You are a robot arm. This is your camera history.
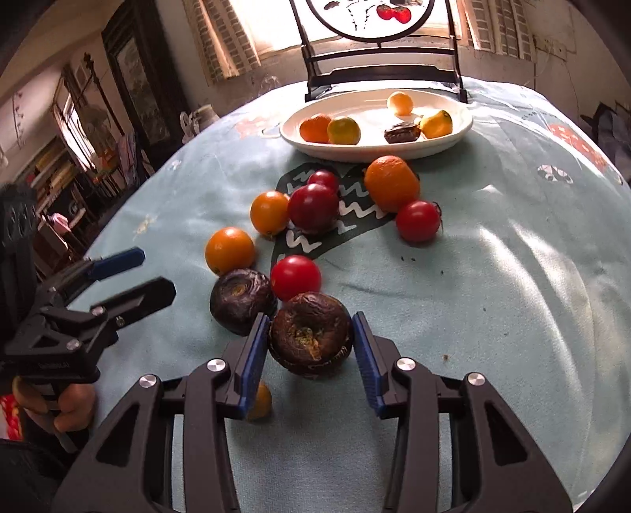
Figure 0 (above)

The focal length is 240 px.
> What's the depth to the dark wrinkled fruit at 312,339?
Approx. 10.5 cm
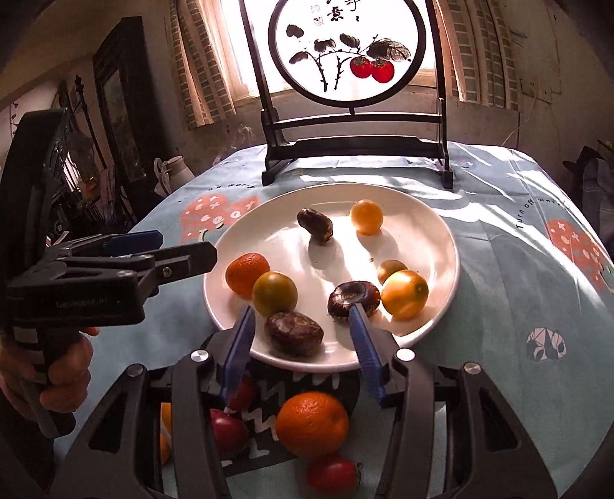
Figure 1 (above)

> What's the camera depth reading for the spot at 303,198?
Approx. 32.5 cm
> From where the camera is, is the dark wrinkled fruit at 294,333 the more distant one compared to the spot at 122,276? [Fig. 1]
Yes
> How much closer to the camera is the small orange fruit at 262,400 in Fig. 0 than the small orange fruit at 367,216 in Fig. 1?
15.0 cm
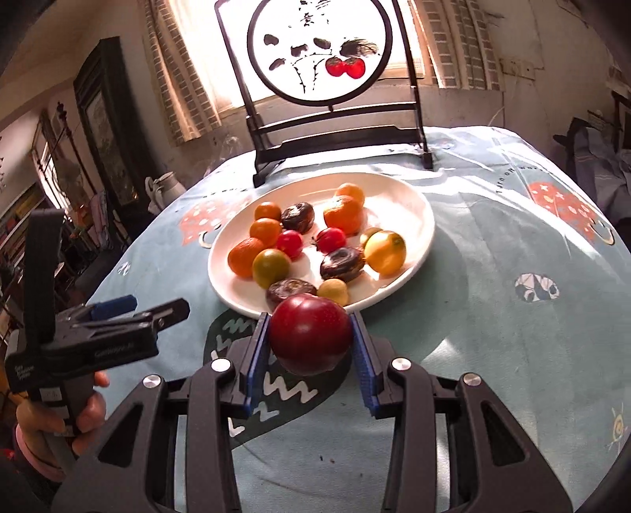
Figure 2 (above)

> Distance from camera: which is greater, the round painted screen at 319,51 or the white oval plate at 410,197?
The round painted screen
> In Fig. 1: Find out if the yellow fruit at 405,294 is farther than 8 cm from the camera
Yes
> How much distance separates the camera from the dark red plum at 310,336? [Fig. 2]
Approx. 9.8 cm
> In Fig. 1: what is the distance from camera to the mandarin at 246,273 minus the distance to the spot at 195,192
Approx. -26.7 cm
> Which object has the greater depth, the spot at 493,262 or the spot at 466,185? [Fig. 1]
The spot at 466,185
